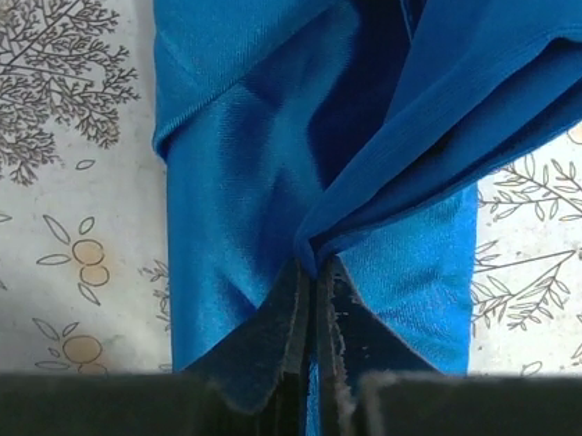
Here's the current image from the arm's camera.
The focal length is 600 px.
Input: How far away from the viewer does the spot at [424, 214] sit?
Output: approx. 16.9 cm
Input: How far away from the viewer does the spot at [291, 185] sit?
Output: approx. 16.5 cm
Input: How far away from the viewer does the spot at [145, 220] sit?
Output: approx. 18.1 cm
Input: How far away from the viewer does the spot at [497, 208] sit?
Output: approx. 17.7 cm
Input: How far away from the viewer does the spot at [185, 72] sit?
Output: approx. 15.3 cm
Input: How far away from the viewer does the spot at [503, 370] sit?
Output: approx. 20.2 cm
